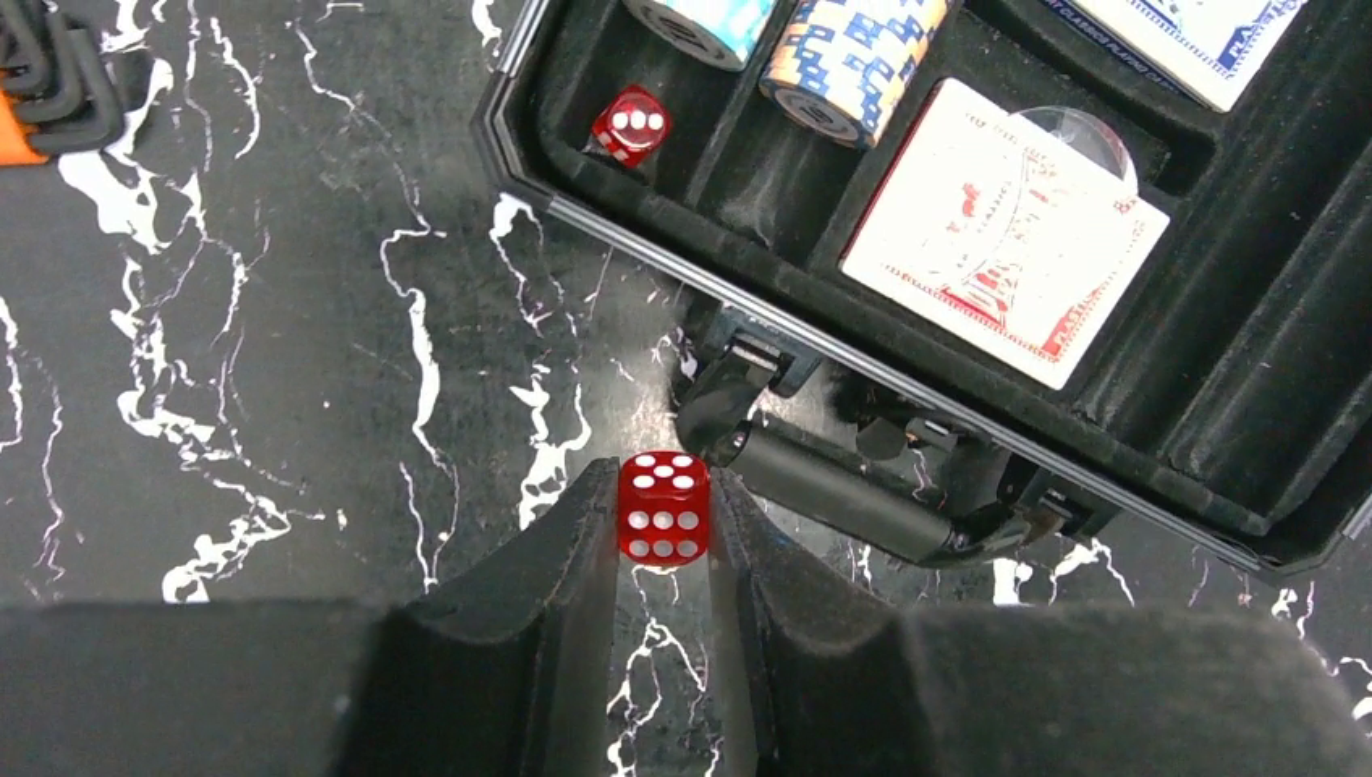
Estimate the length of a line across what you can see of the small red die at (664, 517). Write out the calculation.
Actual size ~ 2.3 cm
Endpoints: (664, 452), (664, 565)
Apparent size = 565 - 452 = 113 px
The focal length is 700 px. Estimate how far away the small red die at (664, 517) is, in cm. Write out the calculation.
Depth = focal length * actual size / apparent size = 700 * 2.3 / 113 = 14.2 cm
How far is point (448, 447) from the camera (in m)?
0.254
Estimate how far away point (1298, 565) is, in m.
0.243
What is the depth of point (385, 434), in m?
0.250
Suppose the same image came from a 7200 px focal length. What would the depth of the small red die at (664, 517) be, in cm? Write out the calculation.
Depth = focal length * actual size / apparent size = 7200 * 2.3 / 113 = 146.5 cm
